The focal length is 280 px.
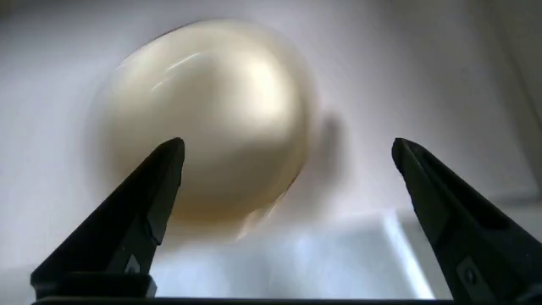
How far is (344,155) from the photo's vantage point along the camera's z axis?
208mm

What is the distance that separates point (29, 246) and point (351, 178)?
0.27m

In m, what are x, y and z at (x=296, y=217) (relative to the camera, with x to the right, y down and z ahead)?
(0.018, 0.047, 0.203)

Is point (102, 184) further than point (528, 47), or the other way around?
point (102, 184)

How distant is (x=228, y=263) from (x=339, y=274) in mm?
79

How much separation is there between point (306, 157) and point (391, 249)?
0.288 feet

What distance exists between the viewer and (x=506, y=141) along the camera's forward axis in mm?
185

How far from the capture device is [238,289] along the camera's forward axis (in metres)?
0.20

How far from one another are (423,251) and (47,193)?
0.30 meters

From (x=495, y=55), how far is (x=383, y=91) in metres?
0.08

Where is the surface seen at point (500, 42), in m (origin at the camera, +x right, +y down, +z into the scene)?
(0.158, -0.077, 0.193)

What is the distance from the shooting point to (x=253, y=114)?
227 millimetres

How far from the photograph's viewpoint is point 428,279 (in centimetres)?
17.9

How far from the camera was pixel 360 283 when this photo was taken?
7.22 inches

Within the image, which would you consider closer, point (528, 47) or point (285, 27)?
point (528, 47)

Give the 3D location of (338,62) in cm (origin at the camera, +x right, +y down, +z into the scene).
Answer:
(5.4, -7.5, 22.8)

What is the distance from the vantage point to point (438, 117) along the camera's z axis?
7.87 inches

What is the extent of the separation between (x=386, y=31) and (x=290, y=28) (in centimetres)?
8.0

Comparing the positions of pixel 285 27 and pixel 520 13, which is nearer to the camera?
pixel 520 13

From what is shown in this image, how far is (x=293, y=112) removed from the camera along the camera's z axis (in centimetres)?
22.6

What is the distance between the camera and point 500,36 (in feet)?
0.63
